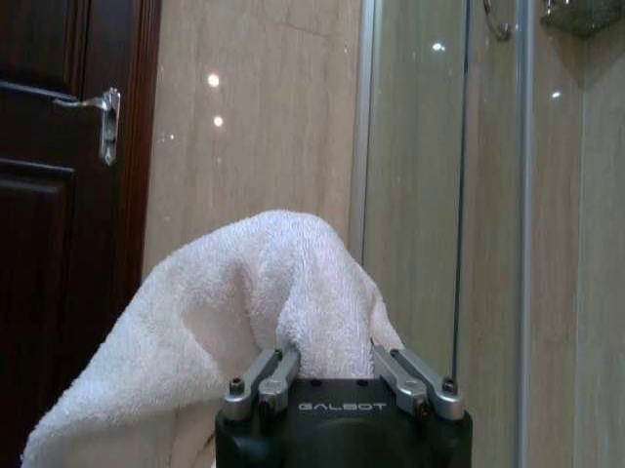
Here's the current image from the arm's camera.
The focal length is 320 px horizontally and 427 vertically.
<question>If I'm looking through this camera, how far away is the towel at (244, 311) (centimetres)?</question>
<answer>18.1 cm.</answer>
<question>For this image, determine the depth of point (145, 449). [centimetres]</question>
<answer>16.1 cm.</answer>
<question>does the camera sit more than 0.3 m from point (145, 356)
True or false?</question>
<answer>False.</answer>
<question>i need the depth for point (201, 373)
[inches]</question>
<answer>6.6 in.</answer>
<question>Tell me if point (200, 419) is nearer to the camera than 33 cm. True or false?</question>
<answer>True.</answer>
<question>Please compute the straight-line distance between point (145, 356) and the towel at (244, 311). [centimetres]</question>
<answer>5.3 cm.</answer>
